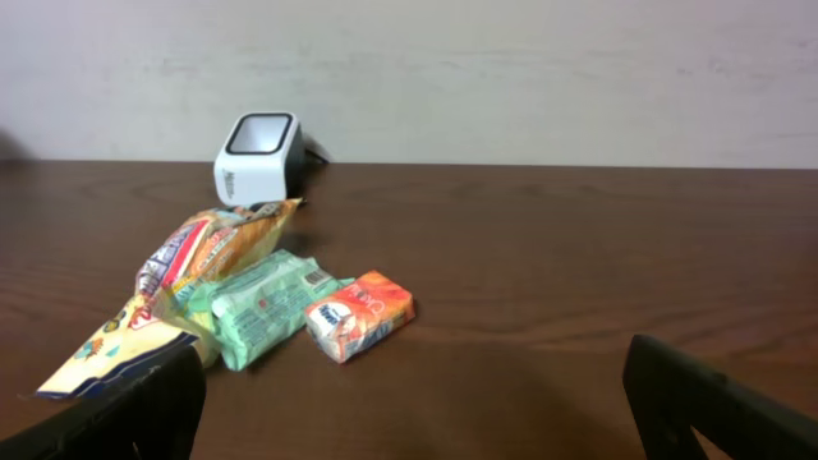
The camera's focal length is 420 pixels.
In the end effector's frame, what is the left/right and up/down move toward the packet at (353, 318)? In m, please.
0.039 metres left and 0.113 metres down
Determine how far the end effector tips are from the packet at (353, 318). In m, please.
0.211 metres
